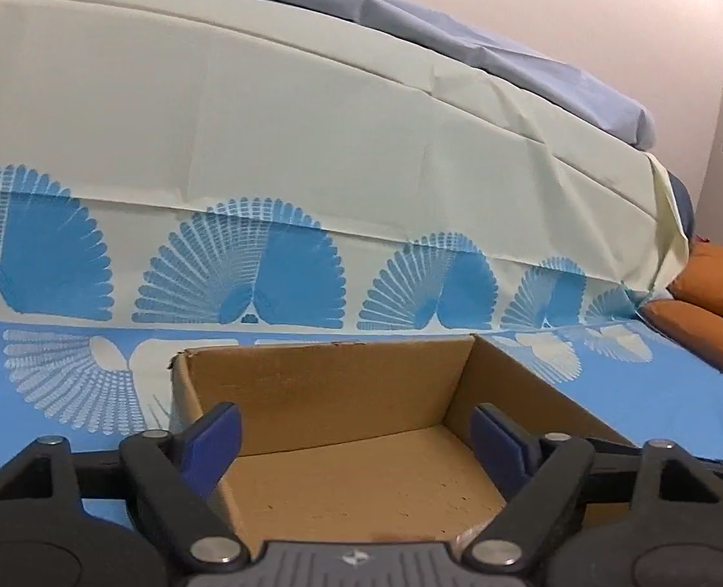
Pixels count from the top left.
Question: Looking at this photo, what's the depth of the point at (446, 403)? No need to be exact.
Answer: About 45cm

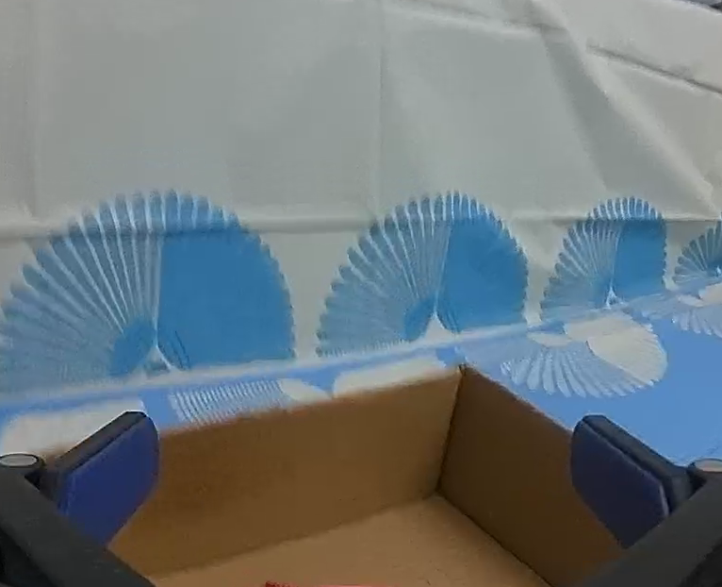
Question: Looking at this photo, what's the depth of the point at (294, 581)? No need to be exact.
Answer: About 38cm

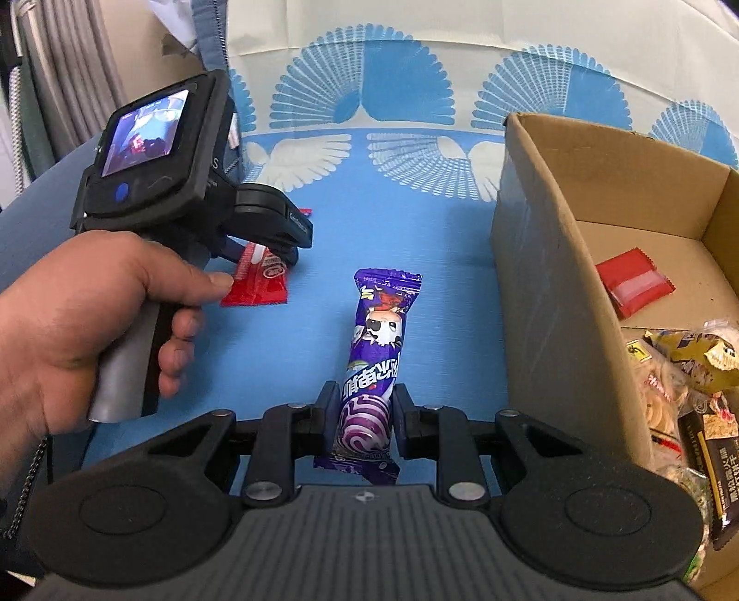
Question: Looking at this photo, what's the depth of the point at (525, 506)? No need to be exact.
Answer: About 5cm

